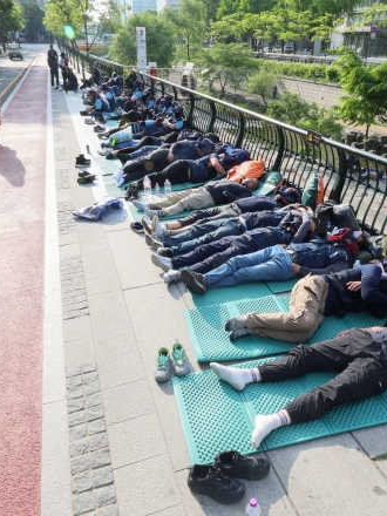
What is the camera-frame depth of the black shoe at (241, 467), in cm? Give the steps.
Edges: (214, 459), (268, 473)
Actual size parallel to the image plane: about 36.6 cm
Apparent size = sqrt((268 - 214)^2 + (473 - 459)^2) = 56 px
Focal length: about 400 px
Depth = focal length * actual size / apparent size = 400 * 36.6 / 56 = 261.4 cm
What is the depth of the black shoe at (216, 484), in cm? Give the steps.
Edges: (188, 473), (244, 495)
Actual size parallel to the image plane: about 37.4 cm
Apparent size = sqrt((244 - 188)^2 + (495 - 473)^2) = 60 px
Depth = focal length * actual size / apparent size = 400 * 37.4 / 60 = 249.3 cm
